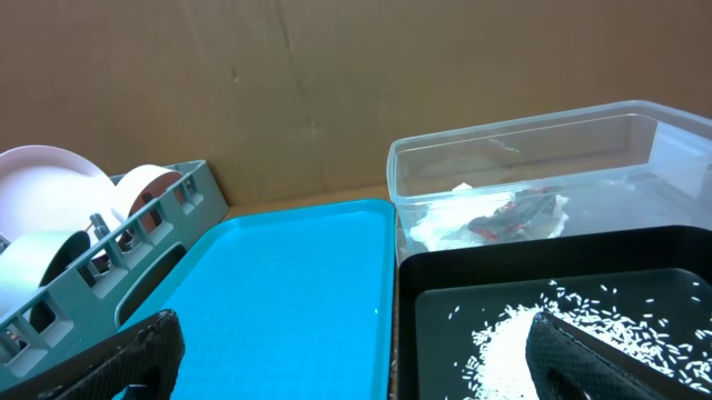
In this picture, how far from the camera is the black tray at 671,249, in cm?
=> 31.8
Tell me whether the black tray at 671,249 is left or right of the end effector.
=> right
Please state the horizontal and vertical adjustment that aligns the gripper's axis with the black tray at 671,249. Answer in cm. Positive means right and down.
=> [28.2, 10.2]
